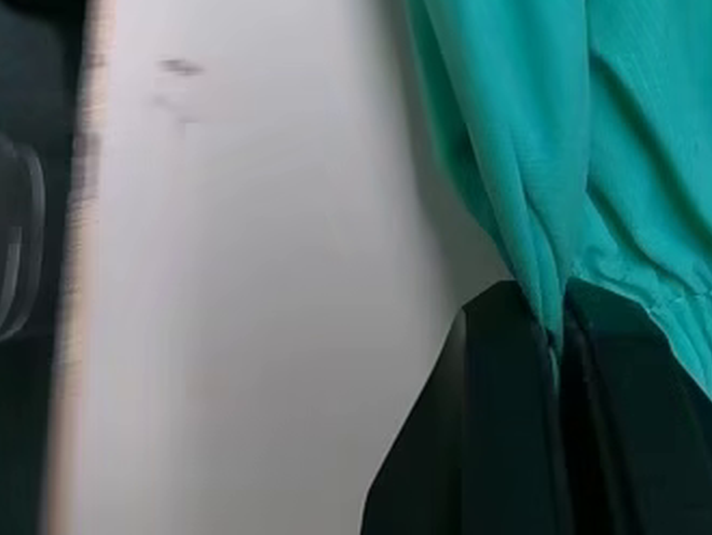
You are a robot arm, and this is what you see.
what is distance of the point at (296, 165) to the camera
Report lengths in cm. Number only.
12.7
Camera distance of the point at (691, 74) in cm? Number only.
10.2
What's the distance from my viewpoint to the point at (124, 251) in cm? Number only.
12.7
